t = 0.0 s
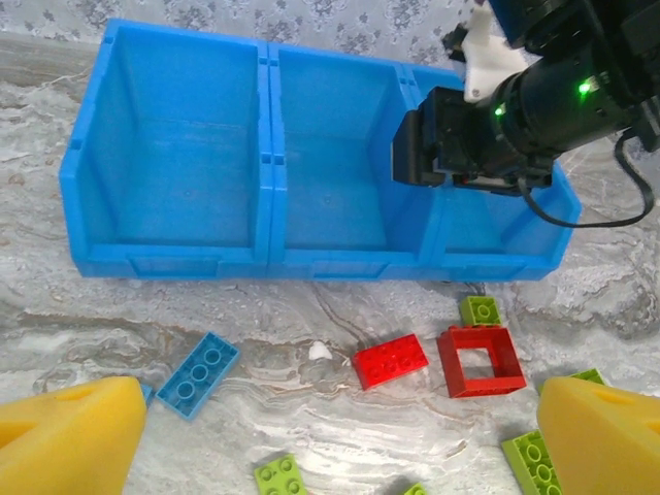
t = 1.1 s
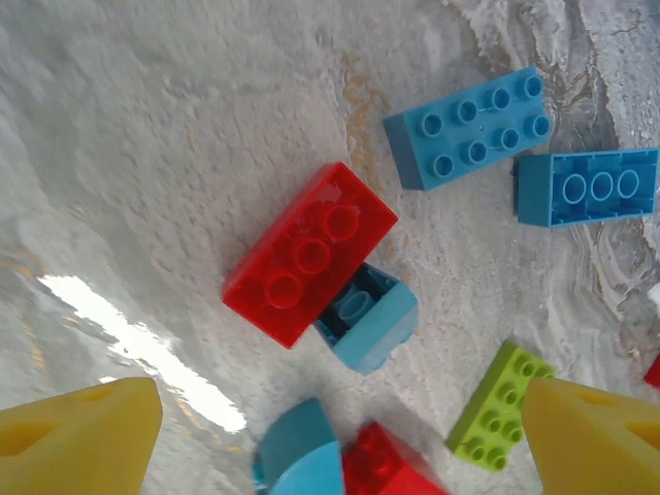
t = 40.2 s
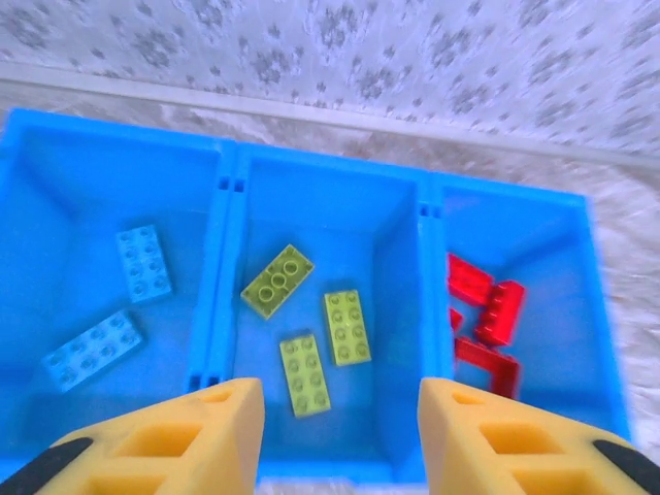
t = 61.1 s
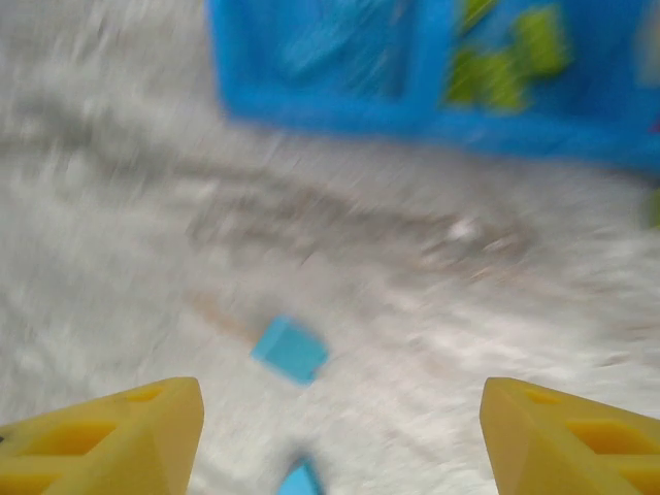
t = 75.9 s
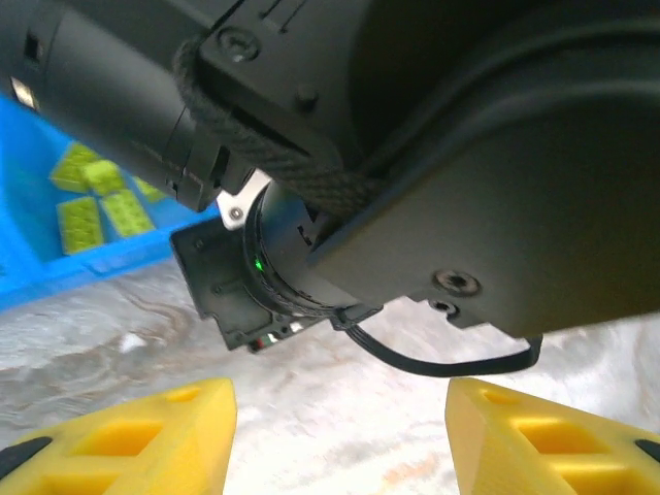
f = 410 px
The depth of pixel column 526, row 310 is 61 mm.
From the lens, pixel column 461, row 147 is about 44 mm away.
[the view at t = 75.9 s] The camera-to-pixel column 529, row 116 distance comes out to 39 mm.
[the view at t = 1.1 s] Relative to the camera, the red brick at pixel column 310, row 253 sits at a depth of 146 mm.
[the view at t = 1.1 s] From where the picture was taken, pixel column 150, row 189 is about 147 mm away.
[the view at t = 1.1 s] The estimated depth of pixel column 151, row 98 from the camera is 142 mm.
